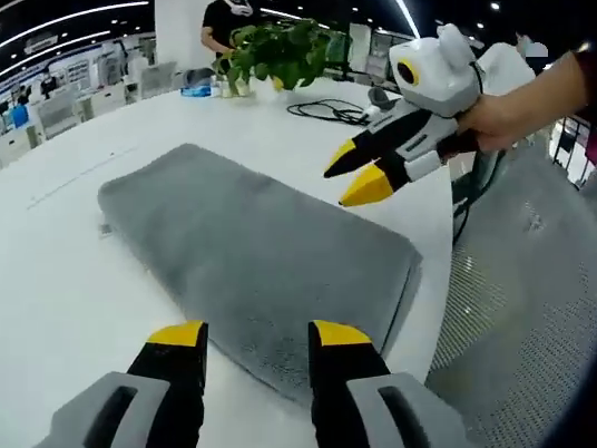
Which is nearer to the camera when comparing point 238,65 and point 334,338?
point 334,338

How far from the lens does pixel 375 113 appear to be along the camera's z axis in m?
0.606

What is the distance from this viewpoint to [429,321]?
178 millimetres

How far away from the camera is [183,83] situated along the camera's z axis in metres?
0.784

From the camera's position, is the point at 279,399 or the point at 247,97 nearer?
the point at 279,399

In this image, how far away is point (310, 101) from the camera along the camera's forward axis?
2.431ft

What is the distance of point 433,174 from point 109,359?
0.549 meters

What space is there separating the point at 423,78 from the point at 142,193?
345 millimetres

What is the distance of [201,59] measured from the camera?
2254 millimetres

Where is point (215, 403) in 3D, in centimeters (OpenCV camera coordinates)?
(-4.9, 11.8, 11.3)

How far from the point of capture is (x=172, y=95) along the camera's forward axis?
818 mm

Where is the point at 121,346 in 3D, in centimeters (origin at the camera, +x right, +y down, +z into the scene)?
(-13.1, 9.7, 12.5)

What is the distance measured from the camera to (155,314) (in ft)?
0.504

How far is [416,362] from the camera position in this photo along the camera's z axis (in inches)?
5.81

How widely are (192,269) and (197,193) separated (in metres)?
0.120

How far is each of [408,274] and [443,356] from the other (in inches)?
3.53

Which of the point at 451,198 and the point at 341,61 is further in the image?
the point at 341,61

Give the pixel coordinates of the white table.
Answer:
(20, 280)
